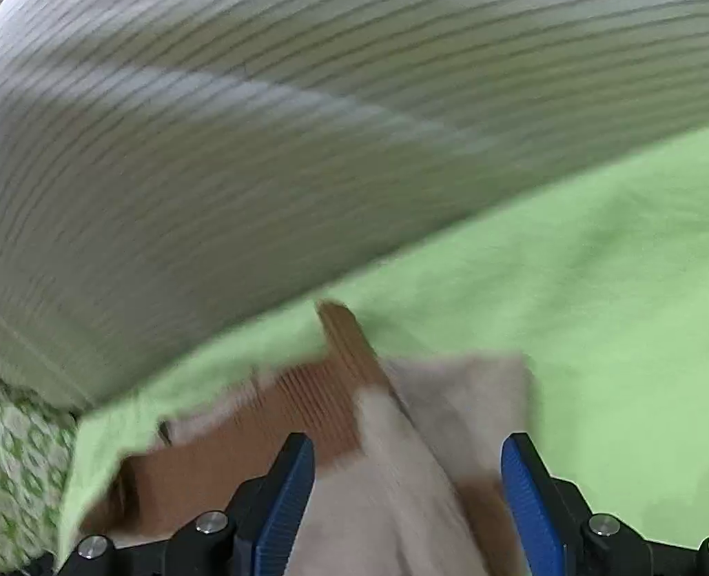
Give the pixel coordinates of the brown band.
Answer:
[300,422]

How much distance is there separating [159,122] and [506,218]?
22.9 cm

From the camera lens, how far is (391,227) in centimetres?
28.5

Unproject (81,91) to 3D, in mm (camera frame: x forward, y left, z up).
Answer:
(205, 174, 126)

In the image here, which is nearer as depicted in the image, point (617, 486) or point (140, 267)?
point (617, 486)

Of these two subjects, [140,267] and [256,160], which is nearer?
[256,160]

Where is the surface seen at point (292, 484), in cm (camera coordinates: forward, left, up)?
(9.4, 1.6, -4.7)

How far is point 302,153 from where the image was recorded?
0.814 feet

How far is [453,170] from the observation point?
254 mm

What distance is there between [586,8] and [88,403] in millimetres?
672

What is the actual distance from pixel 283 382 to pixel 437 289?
130mm

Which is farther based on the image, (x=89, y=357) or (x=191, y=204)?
(x=89, y=357)

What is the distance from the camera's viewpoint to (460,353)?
0.813 feet

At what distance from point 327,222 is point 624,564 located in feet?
0.846

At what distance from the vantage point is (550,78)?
210 mm

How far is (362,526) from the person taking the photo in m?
0.208

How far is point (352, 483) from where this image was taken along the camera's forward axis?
228 mm

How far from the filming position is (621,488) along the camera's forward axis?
0.156 meters
